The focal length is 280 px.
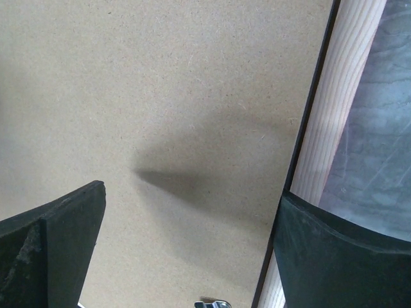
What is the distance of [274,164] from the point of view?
132mm

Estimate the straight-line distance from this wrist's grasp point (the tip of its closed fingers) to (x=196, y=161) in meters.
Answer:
0.016

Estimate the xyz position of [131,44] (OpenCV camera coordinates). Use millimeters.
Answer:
(-39, -58, 145)

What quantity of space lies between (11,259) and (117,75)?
0.365ft

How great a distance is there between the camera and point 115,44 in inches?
5.89

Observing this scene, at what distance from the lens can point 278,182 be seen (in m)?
0.134

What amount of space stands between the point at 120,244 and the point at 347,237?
6.71 inches

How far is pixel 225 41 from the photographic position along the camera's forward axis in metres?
0.123

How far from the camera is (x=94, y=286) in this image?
0.245 metres

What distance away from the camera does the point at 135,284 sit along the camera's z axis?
0.213 metres

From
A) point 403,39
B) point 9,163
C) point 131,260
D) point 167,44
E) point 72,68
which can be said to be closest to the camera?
point 403,39

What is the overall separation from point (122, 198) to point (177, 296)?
8.0 centimetres

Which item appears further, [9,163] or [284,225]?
[9,163]

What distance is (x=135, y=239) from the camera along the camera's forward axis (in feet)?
0.642

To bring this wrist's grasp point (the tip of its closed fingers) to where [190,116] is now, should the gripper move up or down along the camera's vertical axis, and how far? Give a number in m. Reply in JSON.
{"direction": "up", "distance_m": 0.037}

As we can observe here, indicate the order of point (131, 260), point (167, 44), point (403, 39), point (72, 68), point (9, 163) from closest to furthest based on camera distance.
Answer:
point (403, 39) < point (167, 44) < point (72, 68) < point (131, 260) < point (9, 163)

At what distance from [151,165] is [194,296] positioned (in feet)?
0.311

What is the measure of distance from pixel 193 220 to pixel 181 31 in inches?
4.07

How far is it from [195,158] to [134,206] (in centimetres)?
6.4

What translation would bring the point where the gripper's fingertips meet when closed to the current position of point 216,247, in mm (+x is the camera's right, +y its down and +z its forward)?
(18, 36, 14)

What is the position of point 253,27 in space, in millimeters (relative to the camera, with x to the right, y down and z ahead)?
(20, -53, 116)

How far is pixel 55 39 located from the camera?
16.9 centimetres

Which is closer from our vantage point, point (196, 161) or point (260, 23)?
point (260, 23)

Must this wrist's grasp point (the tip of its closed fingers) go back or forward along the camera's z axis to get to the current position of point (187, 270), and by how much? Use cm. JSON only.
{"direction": "forward", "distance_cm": 3.2}

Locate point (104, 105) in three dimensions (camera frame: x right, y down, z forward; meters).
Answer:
(-0.062, -0.030, 0.168)

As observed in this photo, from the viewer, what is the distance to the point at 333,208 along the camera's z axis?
0.498 ft

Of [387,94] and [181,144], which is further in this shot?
[181,144]
